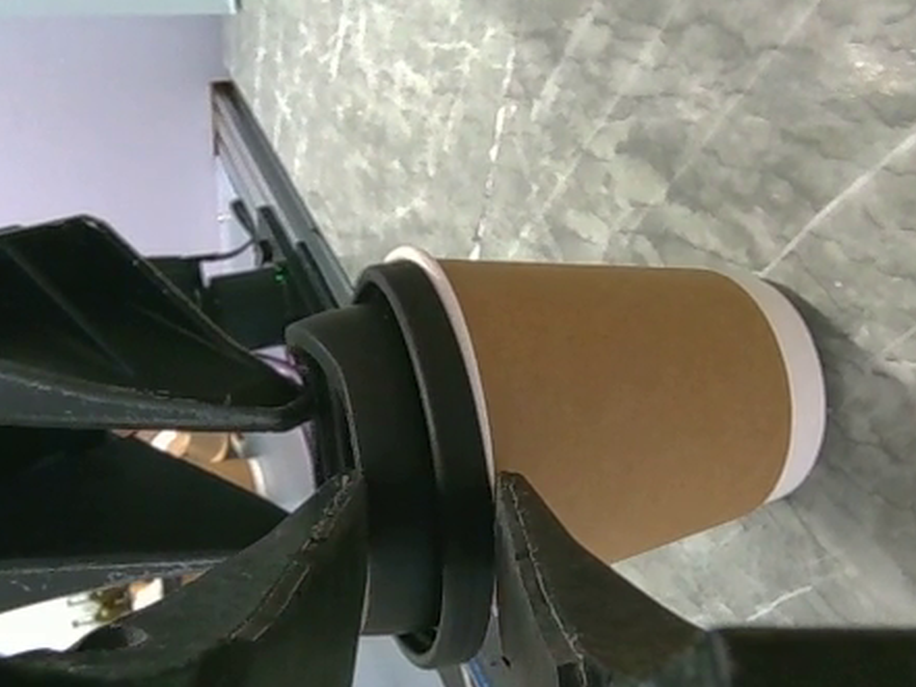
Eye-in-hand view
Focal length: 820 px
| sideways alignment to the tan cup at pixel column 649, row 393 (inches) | 1.7 right |
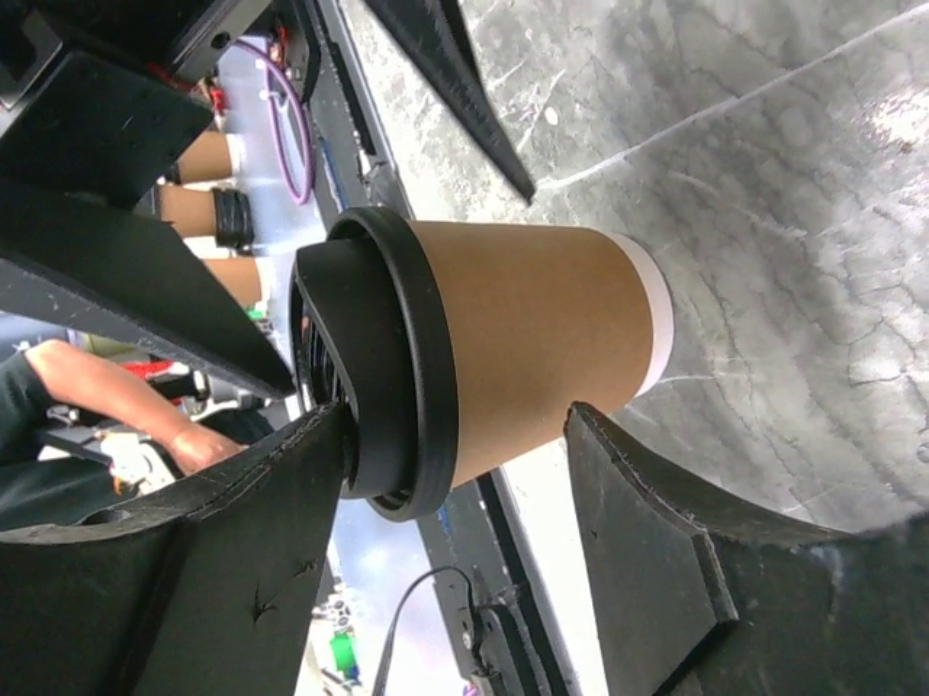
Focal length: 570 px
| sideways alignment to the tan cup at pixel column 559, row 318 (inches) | 1.1 right |
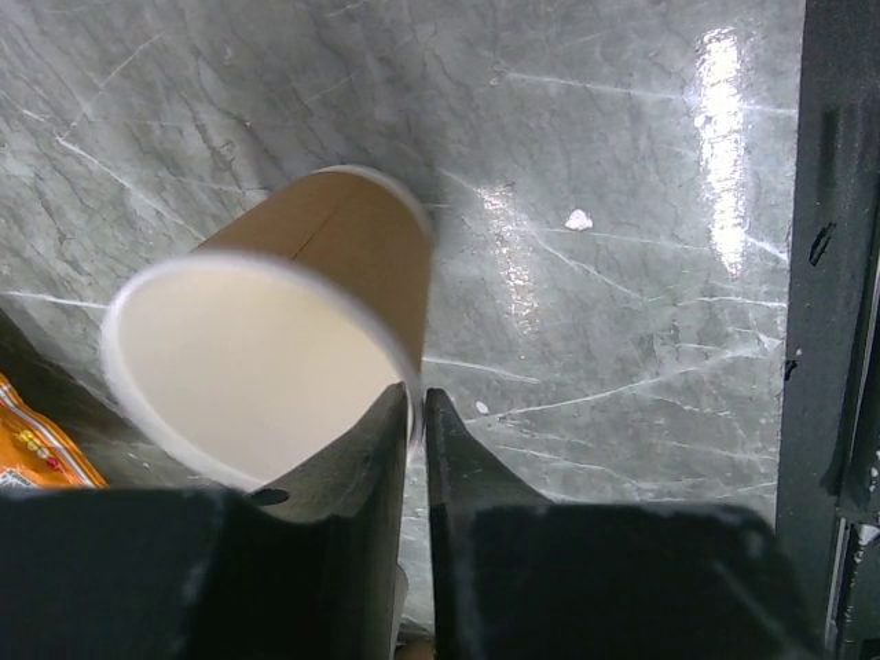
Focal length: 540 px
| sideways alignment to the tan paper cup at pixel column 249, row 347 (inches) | 2.1 left |
